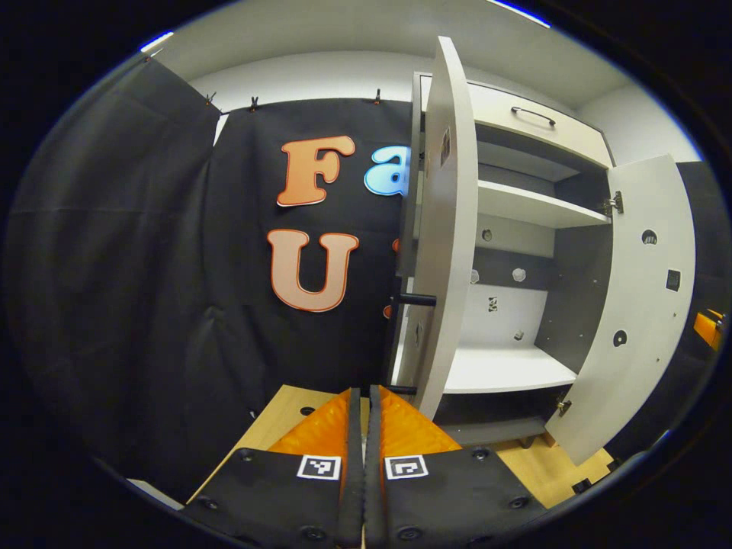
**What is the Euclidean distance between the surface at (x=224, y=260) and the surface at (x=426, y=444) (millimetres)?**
316 mm

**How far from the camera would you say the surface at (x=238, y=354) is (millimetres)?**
299 mm

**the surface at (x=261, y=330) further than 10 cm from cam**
yep

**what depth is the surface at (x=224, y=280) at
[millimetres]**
288 mm

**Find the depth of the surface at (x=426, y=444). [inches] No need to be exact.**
3 in

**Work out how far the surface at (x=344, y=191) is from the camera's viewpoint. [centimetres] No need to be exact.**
26 cm

